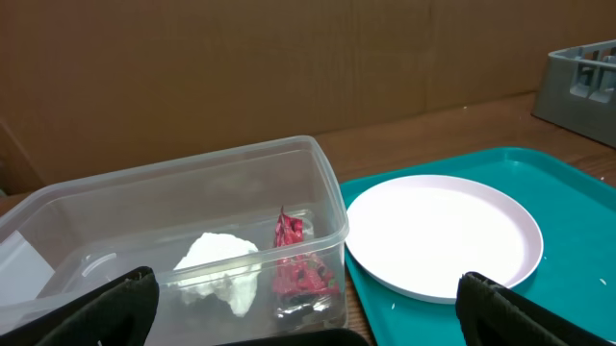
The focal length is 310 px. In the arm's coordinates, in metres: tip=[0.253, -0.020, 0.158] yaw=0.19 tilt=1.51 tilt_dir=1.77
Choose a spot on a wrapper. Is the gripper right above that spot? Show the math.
Wrapper: pixel (296, 261)
Where the gripper would land: below the picture
Error right in the picture ~ -0.017 m
Error up in the picture ~ 0.084 m
Picture right, in the arm's axes = (cos(yaw), sin(yaw)) = (cos(0.19), sin(0.19)) = (0.982, 0.189)
Picture up, in the arm's axes = (-sin(yaw), cos(yaw)) = (-0.189, 0.982)
Move = error right * picture right + error up * picture up = -0.017 * (0.982, 0.189) + 0.084 * (-0.189, 0.982) = (-0.033, 0.079) m
Goal = tip + move = (0.253, -0.020) + (-0.033, 0.079) = (0.220, 0.059) m
Length of the move = sqrt((-0.033)**2 + 0.079**2) = 0.086 m
Lined up (within 0.02 m)? 0.086 >= 0.02, so no
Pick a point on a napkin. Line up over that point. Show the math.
Napkin: pixel (223, 264)
Where the gripper would land: below the picture
Error right in the picture ~ -0.063 m
Error up in the picture ~ 0.078 m
Picture right, in the arm's axes = (cos(yaw), sin(yaw)) = (cos(0.19), sin(0.19)) = (0.982, 0.189)
Picture up, in the arm's axes = (-sin(yaw), cos(yaw)) = (-0.189, 0.982)
Move = error right * picture right + error up * picture up = -0.063 * (0.982, 0.189) + 0.078 * (-0.189, 0.982) = (-0.077, 0.065) m
Goal = tip + move = (0.253, -0.020) + (-0.077, 0.065) = (0.176, 0.045) m
Length of the move = sqrt((-0.077)**2 + 0.065**2) = 0.101 m
Lined up to begin with (within 0.02 m)? 0.101 >= 0.02, so no
